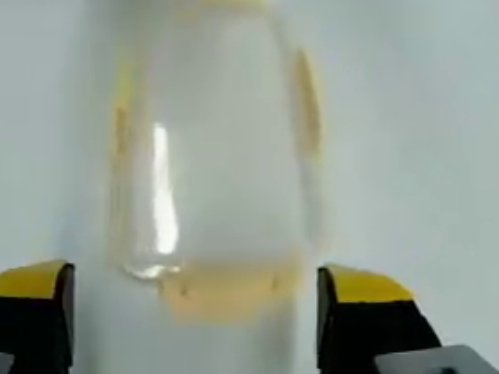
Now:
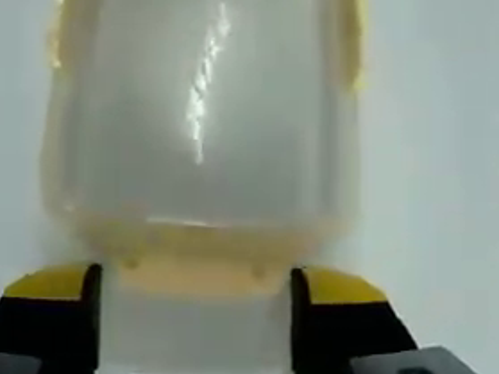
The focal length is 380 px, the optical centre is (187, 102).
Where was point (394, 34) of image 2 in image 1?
[343, 119]
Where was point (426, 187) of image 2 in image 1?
[384, 224]
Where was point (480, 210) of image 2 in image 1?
[432, 235]
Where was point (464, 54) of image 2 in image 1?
[400, 125]
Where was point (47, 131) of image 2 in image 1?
[95, 210]
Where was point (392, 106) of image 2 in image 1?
[348, 170]
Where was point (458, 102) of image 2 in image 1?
[400, 160]
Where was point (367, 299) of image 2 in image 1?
on the gripper
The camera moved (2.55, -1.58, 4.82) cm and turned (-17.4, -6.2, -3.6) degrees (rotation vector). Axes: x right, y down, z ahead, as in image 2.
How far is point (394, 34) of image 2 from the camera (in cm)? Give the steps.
Match in image 1: (343, 119)
Lens distortion: too large to triangulate
Estimated depth ≈ 14.2 cm
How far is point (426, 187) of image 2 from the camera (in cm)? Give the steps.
Match in image 1: (384, 224)
Lens distortion: too large to triangulate
Estimated depth ≈ 12.8 cm
